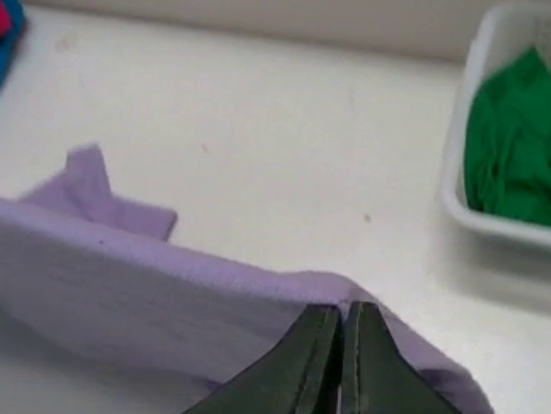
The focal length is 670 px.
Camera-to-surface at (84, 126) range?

83.3 cm

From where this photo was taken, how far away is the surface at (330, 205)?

70.8 cm

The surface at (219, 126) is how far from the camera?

79.3 cm

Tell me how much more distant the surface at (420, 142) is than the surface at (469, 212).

16.5 cm

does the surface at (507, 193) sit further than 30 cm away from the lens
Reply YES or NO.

YES

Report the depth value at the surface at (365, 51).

80.6 cm

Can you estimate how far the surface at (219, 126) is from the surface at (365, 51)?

19.7 cm

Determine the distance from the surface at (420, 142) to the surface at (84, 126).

39.8 cm

